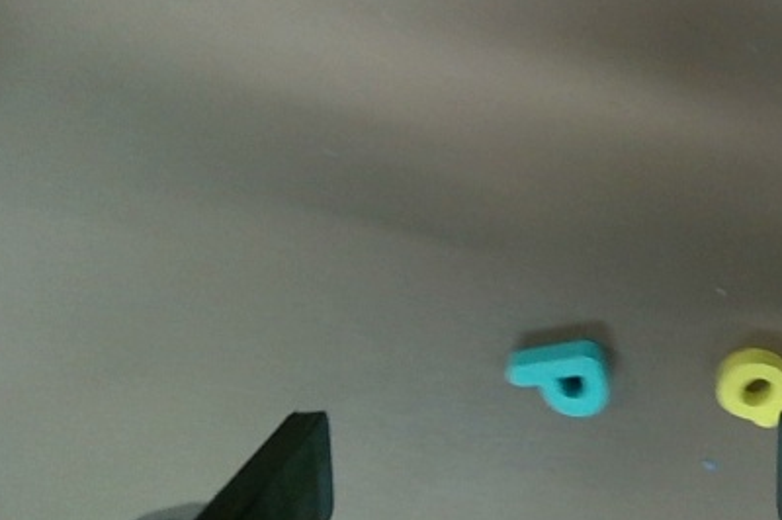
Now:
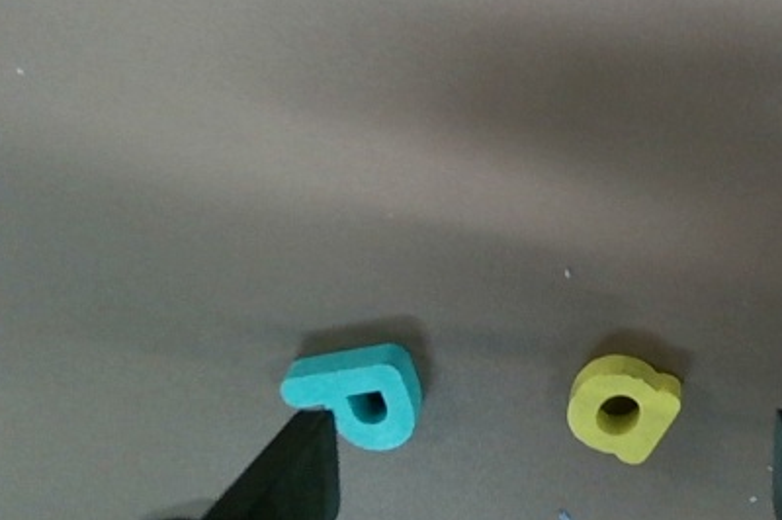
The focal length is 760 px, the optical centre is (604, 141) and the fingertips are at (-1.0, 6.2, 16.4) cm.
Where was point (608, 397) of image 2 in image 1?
[748, 379]
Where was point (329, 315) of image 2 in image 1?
[538, 319]
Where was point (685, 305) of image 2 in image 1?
out of view
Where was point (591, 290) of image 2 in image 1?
[733, 303]
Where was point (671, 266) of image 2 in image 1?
out of view
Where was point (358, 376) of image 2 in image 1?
[564, 364]
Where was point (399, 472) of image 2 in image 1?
[593, 432]
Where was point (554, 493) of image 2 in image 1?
[705, 447]
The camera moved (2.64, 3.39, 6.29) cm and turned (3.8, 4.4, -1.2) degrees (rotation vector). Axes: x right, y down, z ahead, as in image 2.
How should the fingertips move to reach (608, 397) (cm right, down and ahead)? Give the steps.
In image 1: (748, 379)
Lens distortion: small
With the camera's turn undone = (748, 379) rotated by (-3.8, -4.4, 1.2) degrees = (685, 435)
Shift in x = 685 - 608 = 77 px
Pixels from centre = 685 - 604 = 81 px
Depth = (focal length · move right - pixels from centre · move ahead) / shift = (760 · 2.64 - 81 · 6.29) / 77 = (2006.4 - 509.49) / 77 = 1496.91 / 77 = 19.4 cm
Right of the camera = (x - centre x) · depth / focal length = (608 - 604) · 19.4 / 760 = 0.1 cm
Down from the camera = (y - centre y) · depth / focal length = (397 - 141) · 19.4 / 760 = 6.5 cm
From the fingertips = (right, down, depth) - fingertips = (0.1, 6.5, 19.4) - (-1.0, 6.2, 16.4) = (1.1, 0.3, 3.0) cm
Would closing now pinch that exact spot? no
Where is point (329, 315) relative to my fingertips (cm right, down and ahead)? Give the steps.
In image 1: (538, 319)
Lens distortion: small
With the camera's turn undone = (538, 319) rotated by (-3.8, -4.4, 1.2) degrees = (473, 373)
Shift in x = 473 - 329 = 144 px
Pixels from centre = 473 - 604 = -131 px
Depth = (focal length · move right - pixels from centre · move ahead) / shift = (760 · 2.64 - (-131) · 6.29) / 144 = (2006.4 - (-823.99)) / 144 = 2830.39 / 144 = 19.7 cm
Right of the camera = (x - centre x) · depth / focal length = (329 - 604) · 19.7 / 760 = -7.1 cm
Down from the camera = (y - centre y) · depth / focal length = (315 - 141) · 19.7 / 760 = 4.5 cm
From the fingertips = (right, down, depth) - fingertips = (-7.1, 4.5, 19.7) - (-1.0, 6.2, 16.4) = (-6.1, -1.7, 3.3) cm
Would closing now pinch that exact spot? no
